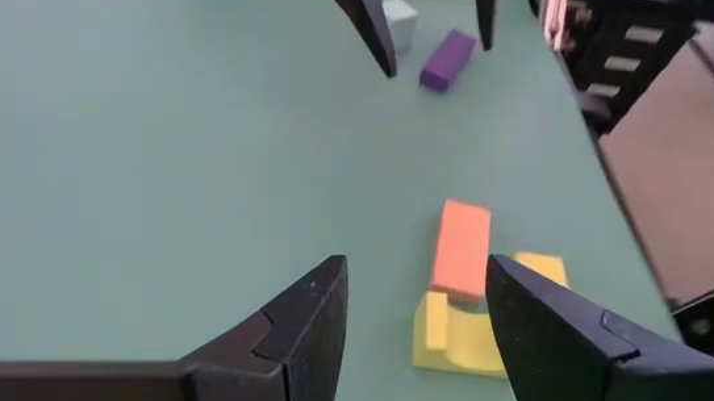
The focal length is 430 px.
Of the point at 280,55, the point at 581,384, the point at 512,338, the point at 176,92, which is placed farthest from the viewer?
the point at 280,55

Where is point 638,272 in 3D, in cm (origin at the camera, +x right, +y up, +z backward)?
(18.8, -4.8, -27.3)

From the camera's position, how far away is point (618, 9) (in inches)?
20.14

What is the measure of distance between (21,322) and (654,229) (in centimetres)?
146.0

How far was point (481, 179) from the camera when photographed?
0.309 metres

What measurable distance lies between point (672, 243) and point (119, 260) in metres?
1.428

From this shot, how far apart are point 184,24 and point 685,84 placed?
2083 mm

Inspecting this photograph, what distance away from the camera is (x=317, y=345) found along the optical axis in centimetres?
7.4

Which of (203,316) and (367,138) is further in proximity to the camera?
(367,138)

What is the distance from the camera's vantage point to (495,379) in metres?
0.223

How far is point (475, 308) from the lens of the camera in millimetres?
244

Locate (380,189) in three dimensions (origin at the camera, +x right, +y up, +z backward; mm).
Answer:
(17, 7, -293)

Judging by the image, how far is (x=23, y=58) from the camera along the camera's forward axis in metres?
0.327

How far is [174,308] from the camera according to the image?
228mm

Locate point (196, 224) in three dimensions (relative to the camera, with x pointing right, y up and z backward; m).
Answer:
(-0.096, -0.014, -0.261)

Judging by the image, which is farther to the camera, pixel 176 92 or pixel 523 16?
pixel 523 16

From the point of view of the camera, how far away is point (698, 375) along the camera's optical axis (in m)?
0.042

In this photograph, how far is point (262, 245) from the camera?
0.257 meters

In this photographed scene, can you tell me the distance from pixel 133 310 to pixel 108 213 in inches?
2.65

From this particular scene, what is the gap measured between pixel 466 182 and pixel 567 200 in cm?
7.7

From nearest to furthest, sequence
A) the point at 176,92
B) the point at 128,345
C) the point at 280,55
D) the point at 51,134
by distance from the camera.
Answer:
the point at 128,345 < the point at 51,134 < the point at 176,92 < the point at 280,55

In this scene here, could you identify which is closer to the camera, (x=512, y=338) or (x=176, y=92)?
(x=512, y=338)

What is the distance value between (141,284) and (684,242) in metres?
1.457
